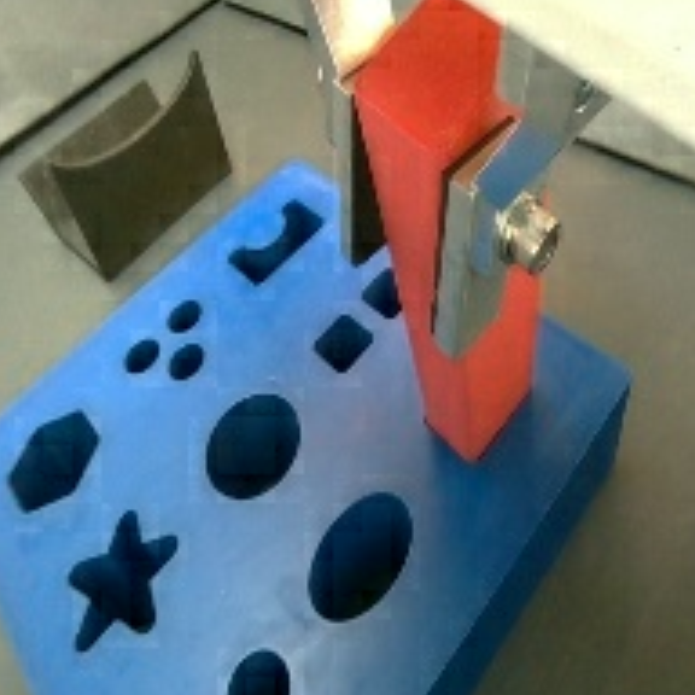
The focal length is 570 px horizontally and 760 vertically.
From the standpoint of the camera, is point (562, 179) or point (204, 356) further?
point (562, 179)

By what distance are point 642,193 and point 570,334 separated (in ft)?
0.549

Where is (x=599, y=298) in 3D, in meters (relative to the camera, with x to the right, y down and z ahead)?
(0.146, -0.021, 0.322)

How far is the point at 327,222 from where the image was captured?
321 millimetres

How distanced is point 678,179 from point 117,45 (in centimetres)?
53.7

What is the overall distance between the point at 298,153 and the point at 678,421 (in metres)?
0.315

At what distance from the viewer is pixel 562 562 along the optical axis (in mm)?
243

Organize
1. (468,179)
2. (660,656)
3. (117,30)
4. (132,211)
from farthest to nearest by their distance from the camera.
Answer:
1. (117,30)
2. (132,211)
3. (660,656)
4. (468,179)

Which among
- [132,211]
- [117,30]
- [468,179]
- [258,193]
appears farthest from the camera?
[117,30]

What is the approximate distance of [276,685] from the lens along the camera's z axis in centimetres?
21.5

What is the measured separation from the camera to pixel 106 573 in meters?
0.234

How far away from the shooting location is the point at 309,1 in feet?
0.405

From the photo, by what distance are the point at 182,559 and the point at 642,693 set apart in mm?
189

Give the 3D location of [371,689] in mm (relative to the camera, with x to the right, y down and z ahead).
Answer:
(8, 89, 190)

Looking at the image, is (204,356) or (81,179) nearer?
(204,356)

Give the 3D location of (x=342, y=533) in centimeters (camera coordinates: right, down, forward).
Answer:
(-0.2, 5.9, 23.6)

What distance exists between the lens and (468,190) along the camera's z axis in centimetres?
11.5

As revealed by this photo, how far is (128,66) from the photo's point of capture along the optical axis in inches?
24.21

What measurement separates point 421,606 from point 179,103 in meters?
0.331

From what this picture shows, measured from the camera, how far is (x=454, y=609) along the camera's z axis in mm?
198

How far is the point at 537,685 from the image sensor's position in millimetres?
218

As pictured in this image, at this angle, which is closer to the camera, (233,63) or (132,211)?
(132,211)

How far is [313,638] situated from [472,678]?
0.212 ft
